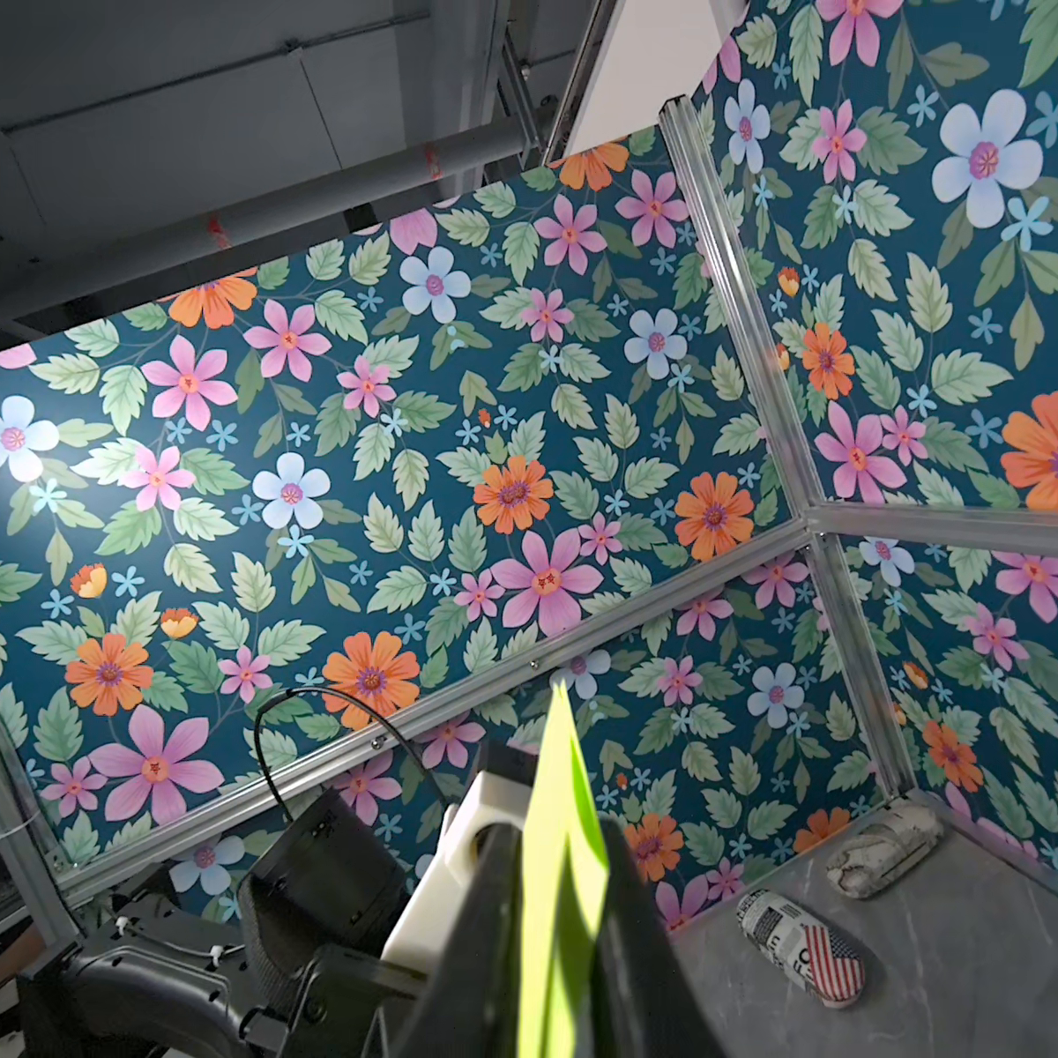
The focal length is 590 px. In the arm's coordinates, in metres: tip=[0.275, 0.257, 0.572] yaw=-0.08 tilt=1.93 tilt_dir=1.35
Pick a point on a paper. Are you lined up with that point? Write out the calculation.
Paper: at (566, 868)
Spot straight below the gripper: (541, 853)
Gap right in the picture ≈ 0.006 m
Gap up in the picture ≈ -0.016 m
Picture right, in the arm's axes = (cos(yaw), sin(yaw)) = (cos(-0.08), sin(-0.08)) = (0.997, -0.080)
Picture up, in the arm's axes = (-sin(yaw), cos(yaw)) = (0.080, 0.997)
Move = gap right × picture right + gap up × picture up = 0.006 × (0.997, -0.080) + (-0.016) × (0.080, 0.997) = (0.005, -0.016) m
New position = tip + move = (0.275, 0.257) + (0.005, -0.016) = (0.280, 0.241) m
Length of the move = √(0.005² + (-0.016)²) = 0.017 m
Lined up (within 0.02 m)? 0.017 < 0.02, so yes
